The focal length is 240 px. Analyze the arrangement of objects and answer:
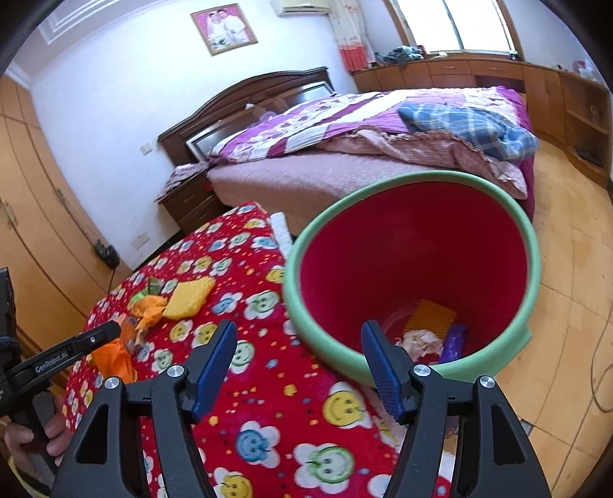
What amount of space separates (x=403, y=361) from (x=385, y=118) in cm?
106.1

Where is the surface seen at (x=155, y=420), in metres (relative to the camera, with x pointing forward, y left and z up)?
(0.047, 0.042, -0.046)

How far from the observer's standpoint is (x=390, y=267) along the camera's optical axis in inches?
13.25

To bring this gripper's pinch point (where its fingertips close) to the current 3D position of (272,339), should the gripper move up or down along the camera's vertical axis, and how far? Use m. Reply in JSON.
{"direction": "down", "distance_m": 0.030}

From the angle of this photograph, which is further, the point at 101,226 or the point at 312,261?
the point at 101,226

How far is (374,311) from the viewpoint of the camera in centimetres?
37.2

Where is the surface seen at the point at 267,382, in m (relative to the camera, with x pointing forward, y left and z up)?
(0.165, 0.026, -0.093)

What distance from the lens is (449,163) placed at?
433mm

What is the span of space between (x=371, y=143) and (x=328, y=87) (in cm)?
241.4

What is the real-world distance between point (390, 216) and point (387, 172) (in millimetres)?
340

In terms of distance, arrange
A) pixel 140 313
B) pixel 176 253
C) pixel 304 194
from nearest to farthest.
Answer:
pixel 140 313 < pixel 176 253 < pixel 304 194

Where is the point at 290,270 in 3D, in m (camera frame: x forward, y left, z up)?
(0.217, 0.010, -0.008)

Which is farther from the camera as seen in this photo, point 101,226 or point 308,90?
point 308,90

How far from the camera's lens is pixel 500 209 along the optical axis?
6.79 inches

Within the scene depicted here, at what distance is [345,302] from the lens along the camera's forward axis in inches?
12.71

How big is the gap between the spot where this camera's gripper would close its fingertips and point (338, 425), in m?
0.070

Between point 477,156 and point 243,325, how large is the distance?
52.3 cm

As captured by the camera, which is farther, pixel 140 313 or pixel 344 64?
pixel 344 64

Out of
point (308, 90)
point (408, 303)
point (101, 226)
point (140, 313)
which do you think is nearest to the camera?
point (140, 313)

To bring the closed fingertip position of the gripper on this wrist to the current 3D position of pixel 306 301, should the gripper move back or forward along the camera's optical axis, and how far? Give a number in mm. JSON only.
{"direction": "forward", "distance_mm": 70}

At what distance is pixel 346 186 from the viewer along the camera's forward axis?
632 millimetres

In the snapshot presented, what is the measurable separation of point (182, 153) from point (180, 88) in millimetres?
663

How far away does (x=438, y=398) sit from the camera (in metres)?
0.057

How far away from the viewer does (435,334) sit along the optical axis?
0.332 m

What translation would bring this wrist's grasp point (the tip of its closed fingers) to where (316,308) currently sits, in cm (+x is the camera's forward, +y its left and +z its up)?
(9.1, -1.3, -0.7)

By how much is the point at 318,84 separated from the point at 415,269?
2827mm

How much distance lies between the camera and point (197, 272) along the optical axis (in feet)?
1.141
